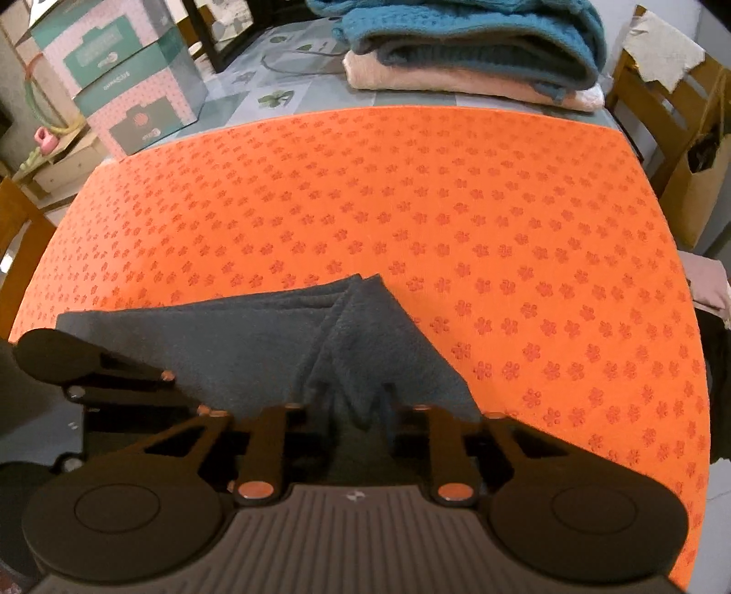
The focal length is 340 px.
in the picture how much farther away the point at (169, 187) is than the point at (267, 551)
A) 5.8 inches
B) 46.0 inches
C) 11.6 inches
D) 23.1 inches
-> C)
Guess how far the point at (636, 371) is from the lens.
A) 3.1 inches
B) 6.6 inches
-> B)
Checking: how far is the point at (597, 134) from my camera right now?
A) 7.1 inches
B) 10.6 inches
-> B)
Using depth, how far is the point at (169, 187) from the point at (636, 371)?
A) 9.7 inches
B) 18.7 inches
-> B)
